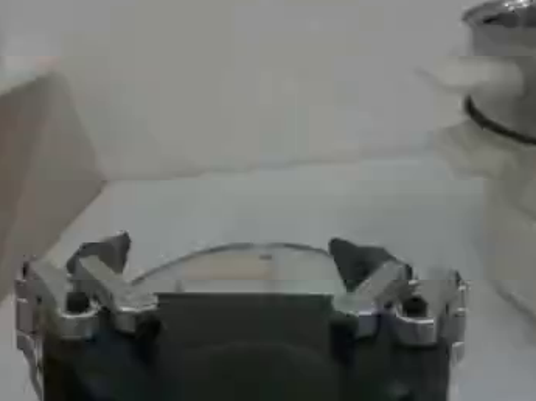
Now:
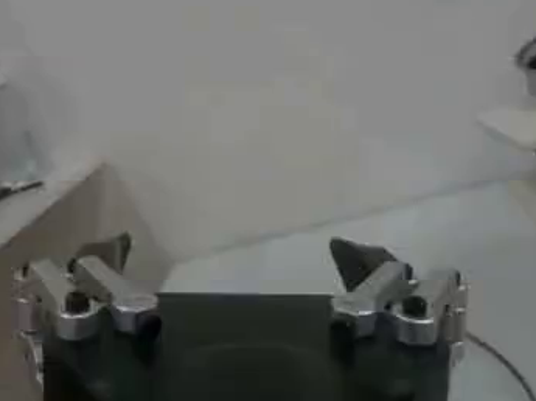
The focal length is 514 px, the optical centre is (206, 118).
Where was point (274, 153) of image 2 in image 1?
[224, 87]
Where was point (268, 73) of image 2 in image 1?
[232, 6]
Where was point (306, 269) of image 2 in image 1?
[235, 201]
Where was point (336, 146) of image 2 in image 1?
[286, 91]
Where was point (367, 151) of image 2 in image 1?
[314, 100]
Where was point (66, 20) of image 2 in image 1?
out of view
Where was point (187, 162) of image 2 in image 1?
[137, 83]
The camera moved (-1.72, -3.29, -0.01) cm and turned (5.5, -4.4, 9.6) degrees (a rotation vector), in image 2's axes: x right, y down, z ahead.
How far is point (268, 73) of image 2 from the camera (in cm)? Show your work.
Match in image 1: (232, 6)
Lens distortion: small
Corrected for the turn = (232, 6) rotated by (-5.5, 4.4, -9.6) degrees = (256, 50)
Shift in y = 50 - 73 = -23 px
Pixels from centre = 50 - 118 = -68 px
Depth = (focal length × move down - pixels from centre × move ahead) / shift = (514 × (-3.29) - (-68) × (-0.01)) / (-23) = (-1691.06 - 0.68) / (-23) = -1691.74 / (-23) = 73.6 cm
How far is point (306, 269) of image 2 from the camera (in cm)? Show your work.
Match in image 1: (235, 201)
Lens distortion: small
Corrected for the turn = (235, 201) rotated by (-5.5, 4.4, -9.6) degrees = (294, 244)
Shift in y = 244 - 269 = -25 px
Pixels from centre = 244 - 118 = 126 px
Depth = (focal length × move down - pixels from centre × move ahead) / shift = (514 × (-3.29) - 126 × (-0.01)) / (-25) = (-1691.06 - (-1.26)) / (-25) = -1689.8 / (-25) = 67.6 cm
